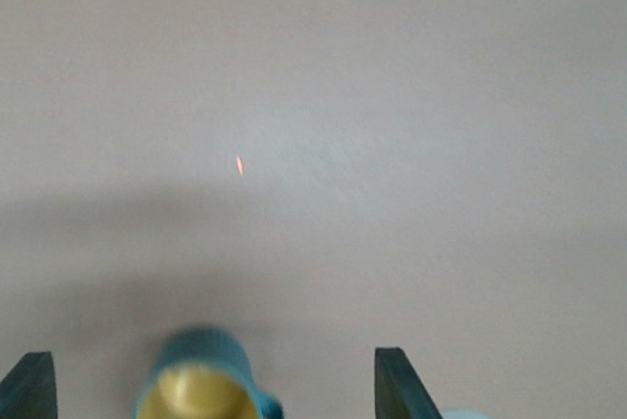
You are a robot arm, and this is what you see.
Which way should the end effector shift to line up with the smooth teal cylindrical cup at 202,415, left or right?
left
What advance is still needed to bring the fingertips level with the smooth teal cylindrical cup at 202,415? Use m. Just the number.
0.245
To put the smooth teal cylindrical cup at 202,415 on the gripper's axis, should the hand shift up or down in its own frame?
down
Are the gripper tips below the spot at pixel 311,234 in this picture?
yes
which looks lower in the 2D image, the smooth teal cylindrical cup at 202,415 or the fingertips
the smooth teal cylindrical cup at 202,415
